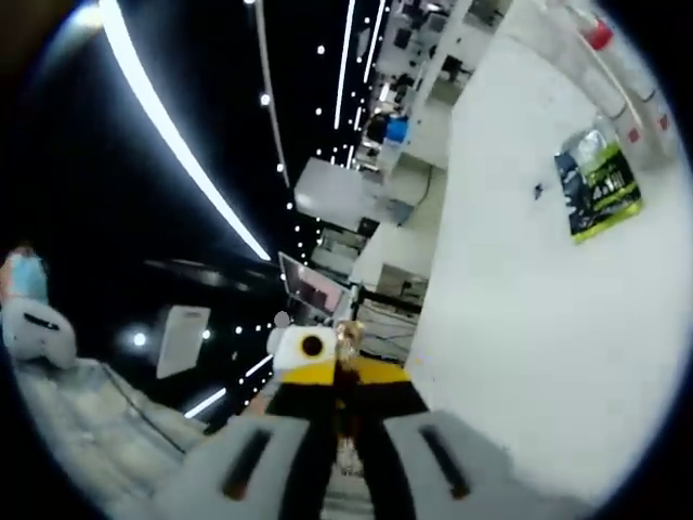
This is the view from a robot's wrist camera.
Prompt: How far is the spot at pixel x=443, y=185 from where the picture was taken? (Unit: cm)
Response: 275.8

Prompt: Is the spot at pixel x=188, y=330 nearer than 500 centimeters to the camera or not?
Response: yep

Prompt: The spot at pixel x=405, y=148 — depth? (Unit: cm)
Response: 258.7

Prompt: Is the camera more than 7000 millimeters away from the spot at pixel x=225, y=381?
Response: nope

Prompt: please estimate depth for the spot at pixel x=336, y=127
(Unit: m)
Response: 5.031

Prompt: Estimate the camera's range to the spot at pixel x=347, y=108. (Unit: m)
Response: 4.898

